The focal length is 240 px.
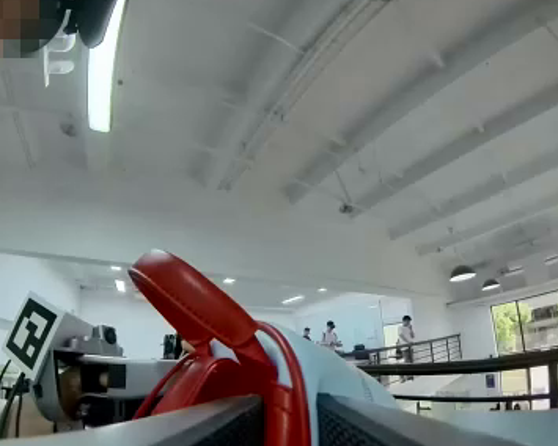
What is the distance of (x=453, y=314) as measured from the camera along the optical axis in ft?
21.26

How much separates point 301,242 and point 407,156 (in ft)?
7.77

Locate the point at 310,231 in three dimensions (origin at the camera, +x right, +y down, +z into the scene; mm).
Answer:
(599, 156, 4542)

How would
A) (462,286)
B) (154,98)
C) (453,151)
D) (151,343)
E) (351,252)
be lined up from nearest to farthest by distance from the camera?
(154,98) < (453,151) < (351,252) < (151,343) < (462,286)

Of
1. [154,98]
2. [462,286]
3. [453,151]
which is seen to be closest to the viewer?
[154,98]

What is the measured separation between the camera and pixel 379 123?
292.3 cm

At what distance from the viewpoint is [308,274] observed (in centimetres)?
422.8

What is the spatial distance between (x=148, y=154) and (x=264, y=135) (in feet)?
5.44

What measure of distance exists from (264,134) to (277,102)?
46.9cm

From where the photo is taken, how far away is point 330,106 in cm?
284.9

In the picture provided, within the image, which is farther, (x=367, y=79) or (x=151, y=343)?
(x=151, y=343)

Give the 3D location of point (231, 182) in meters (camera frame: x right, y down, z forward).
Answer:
(-0.696, -0.604, 3.573)

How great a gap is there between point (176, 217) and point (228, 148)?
126.4 cm

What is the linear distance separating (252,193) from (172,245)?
1599mm

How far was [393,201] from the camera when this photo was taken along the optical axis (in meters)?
4.74

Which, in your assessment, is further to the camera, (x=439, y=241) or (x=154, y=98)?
(x=439, y=241)

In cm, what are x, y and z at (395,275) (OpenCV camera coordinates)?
(293.8, 124.2, 549.2)

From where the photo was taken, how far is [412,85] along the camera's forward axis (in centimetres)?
252.2

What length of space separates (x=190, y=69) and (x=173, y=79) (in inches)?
8.41

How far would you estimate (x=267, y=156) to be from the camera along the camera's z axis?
353.1 cm

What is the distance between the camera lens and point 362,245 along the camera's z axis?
16.933ft

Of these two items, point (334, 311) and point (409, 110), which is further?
point (334, 311)

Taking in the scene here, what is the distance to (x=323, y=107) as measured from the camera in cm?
286.9
